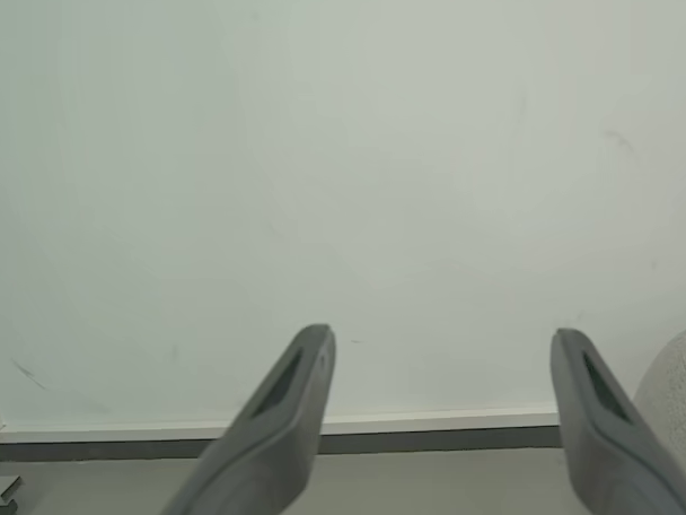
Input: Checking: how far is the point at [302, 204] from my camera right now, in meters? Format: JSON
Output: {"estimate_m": 0.709}
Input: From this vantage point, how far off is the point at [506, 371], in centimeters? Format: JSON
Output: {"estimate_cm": 72.4}
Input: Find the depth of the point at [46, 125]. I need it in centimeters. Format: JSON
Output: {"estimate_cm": 76.4}
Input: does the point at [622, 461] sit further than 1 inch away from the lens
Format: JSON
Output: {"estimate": true}
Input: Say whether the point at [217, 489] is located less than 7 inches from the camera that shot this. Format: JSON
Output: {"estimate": true}
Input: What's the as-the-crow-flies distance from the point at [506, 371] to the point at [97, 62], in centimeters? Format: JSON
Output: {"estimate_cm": 62.7}
